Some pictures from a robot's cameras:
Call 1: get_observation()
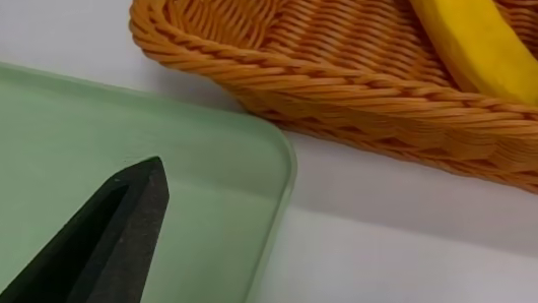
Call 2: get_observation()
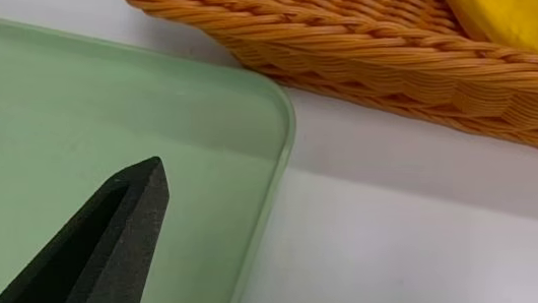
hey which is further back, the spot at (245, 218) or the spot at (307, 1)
The spot at (307, 1).
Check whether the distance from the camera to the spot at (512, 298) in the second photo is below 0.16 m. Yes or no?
No.
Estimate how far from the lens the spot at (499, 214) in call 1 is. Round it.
0.33 m.
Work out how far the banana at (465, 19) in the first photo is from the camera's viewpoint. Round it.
0.34 m.
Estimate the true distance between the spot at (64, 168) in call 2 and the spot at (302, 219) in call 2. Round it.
0.12 m.
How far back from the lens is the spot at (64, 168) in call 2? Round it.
0.33 m.
